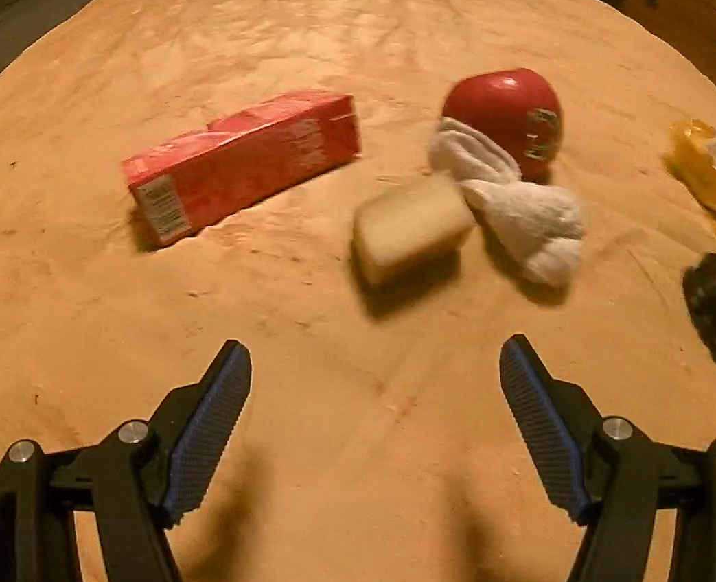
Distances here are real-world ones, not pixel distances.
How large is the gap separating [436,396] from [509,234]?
0.087m

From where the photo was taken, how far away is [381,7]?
45.5 cm

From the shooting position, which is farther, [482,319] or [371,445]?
[482,319]

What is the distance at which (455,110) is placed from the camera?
8.33 inches

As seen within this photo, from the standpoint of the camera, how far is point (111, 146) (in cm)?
26.4

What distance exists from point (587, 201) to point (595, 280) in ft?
0.216

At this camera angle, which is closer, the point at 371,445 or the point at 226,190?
the point at 371,445

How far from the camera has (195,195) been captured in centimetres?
20.2

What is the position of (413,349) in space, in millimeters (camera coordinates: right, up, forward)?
(24, -26, 181)

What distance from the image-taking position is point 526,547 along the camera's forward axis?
0.428ft

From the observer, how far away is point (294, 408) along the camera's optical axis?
0.537ft

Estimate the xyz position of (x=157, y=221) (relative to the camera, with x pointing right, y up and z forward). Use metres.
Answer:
(-0.103, 0.033, 0.197)

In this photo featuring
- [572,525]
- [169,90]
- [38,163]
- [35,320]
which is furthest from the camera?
[169,90]

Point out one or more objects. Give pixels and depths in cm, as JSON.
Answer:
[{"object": "beige sponge block", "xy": [411, 228], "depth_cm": 17.8}, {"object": "white balled sock", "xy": [517, 207], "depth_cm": 18.9}, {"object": "red carton", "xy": [242, 163], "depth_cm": 20.7}, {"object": "tan bedspread", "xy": [303, 29], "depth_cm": 40.0}, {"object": "yellow wrapper", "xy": [712, 167], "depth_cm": 22.3}]

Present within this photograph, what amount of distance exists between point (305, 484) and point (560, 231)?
0.518 ft

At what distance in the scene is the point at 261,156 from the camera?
211mm

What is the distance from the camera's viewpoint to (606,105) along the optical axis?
1.069ft

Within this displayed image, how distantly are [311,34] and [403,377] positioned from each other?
0.381m
